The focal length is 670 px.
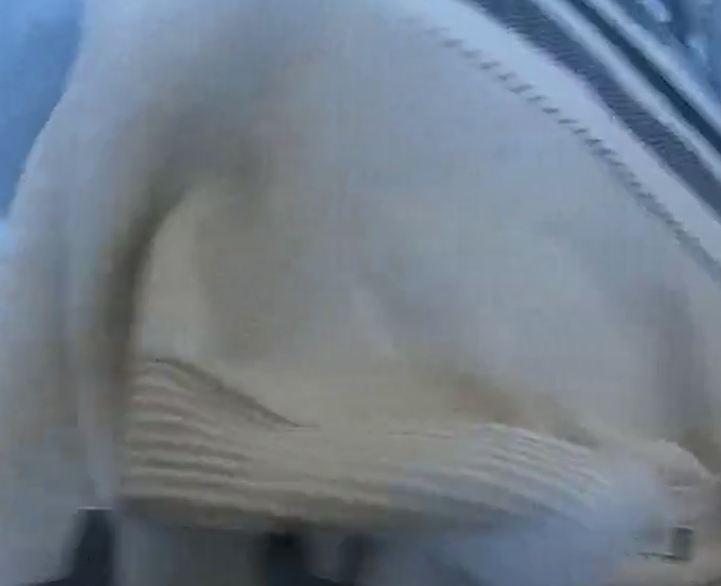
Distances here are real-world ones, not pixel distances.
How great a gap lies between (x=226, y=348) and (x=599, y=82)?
0.452 meters

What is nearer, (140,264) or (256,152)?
(140,264)

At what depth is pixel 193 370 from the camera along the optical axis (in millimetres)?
138

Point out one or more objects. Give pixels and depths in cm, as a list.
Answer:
- cream sweater (416, 239): 21.3 cm

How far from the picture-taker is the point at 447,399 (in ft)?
0.602

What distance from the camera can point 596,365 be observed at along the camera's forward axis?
0.806ft

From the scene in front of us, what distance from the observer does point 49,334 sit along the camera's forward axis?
5.51 inches

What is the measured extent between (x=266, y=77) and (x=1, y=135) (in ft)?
0.304

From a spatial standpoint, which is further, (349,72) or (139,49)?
(349,72)

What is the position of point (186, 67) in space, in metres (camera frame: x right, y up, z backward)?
(-0.053, 0.074, -0.202)

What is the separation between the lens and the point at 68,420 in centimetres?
13.2

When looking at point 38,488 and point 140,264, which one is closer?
point 38,488

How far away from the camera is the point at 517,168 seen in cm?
29.0

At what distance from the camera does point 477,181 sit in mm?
260

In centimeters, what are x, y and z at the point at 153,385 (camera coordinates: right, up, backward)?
(-4.2, -1.9, -13.1)

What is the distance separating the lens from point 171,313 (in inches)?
5.81

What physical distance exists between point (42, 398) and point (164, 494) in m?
0.039

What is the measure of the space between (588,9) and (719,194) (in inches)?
8.77
